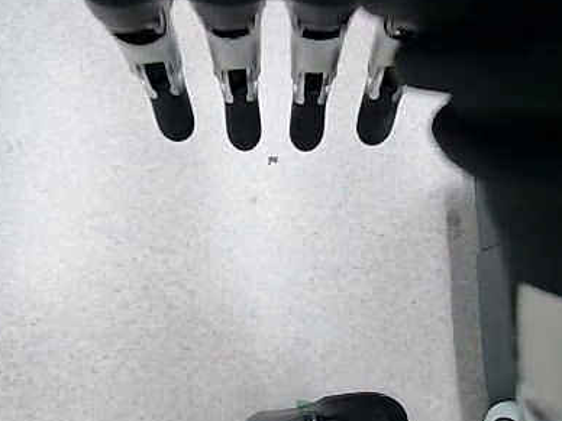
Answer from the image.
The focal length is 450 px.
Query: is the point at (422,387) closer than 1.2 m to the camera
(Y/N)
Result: Y
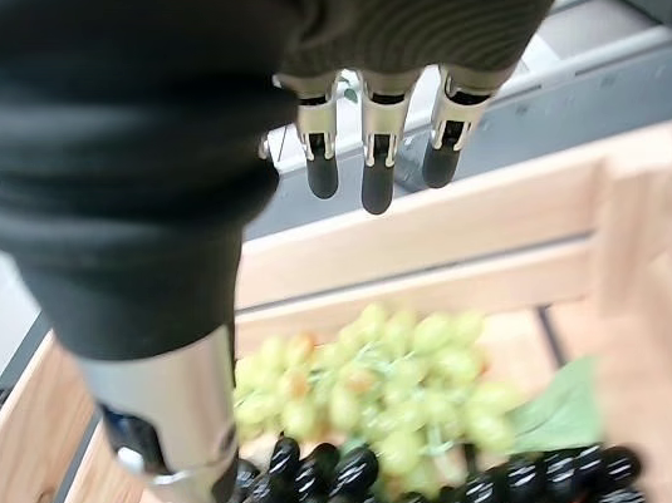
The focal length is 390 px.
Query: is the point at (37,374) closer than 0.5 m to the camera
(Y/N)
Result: Y
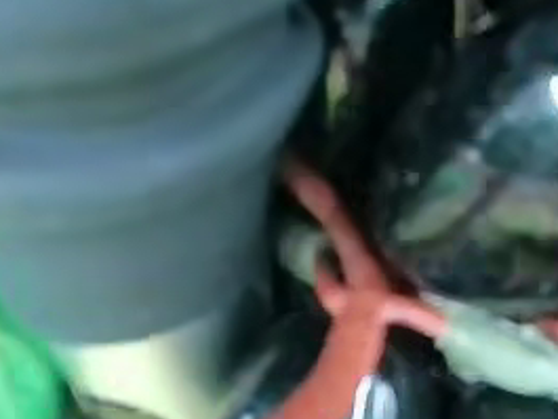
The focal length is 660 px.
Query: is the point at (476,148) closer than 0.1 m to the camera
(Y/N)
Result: Y
